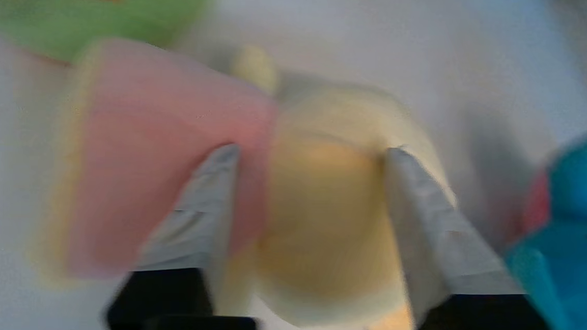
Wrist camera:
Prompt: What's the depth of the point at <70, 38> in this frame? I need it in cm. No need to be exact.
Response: Maybe 18 centimeters.

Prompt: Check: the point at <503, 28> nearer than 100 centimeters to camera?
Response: yes

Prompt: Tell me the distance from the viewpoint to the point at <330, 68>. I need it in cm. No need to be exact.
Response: 26 centimeters or so.

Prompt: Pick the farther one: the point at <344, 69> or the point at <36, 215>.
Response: I'd go with the point at <344, 69>.

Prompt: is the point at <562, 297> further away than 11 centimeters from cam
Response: yes

